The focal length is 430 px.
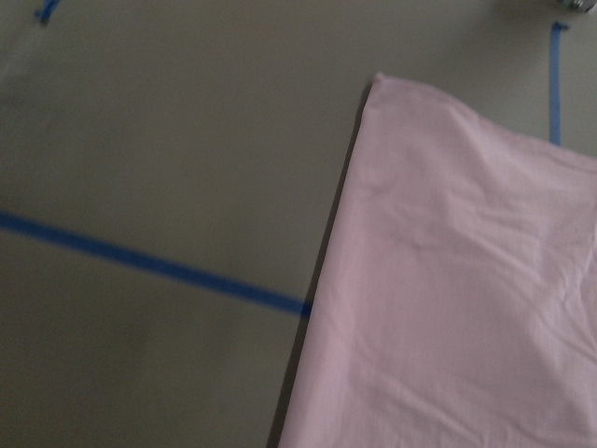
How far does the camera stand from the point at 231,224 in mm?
262

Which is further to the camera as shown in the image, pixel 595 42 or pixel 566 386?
pixel 595 42

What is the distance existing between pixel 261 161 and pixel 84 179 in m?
0.106

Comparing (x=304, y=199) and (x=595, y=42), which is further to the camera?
(x=595, y=42)

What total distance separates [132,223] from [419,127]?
0.206 m

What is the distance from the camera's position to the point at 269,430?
0.236 metres

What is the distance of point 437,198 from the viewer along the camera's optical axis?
29.3cm

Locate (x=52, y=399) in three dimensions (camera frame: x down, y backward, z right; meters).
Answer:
(0.088, -0.221, -0.126)

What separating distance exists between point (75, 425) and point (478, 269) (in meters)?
0.250

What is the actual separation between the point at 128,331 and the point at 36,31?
20.4 centimetres

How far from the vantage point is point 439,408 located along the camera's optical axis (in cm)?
25.2

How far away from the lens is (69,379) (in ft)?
0.741

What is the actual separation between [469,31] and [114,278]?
0.328 m

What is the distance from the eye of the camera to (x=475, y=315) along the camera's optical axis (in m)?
0.273

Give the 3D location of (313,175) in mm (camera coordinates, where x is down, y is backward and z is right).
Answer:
(-34, -283, 10)

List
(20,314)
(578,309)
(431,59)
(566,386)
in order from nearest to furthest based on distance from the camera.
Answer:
1. (20,314)
2. (566,386)
3. (578,309)
4. (431,59)

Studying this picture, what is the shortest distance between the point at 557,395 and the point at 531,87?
230 mm

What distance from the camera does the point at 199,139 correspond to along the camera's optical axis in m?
0.276

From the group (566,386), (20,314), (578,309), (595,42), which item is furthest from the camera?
(595,42)

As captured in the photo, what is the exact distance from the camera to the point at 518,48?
1.178 feet

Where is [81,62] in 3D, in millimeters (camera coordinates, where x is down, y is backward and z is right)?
(-107, -282, -141)

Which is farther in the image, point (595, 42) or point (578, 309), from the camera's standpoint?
point (595, 42)

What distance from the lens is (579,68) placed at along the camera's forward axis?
1.188 feet
